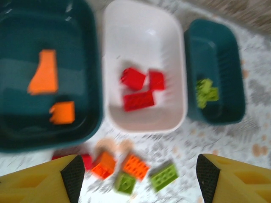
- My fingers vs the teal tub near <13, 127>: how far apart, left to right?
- left: 20 cm
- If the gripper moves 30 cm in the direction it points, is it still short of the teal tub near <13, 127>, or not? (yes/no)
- no
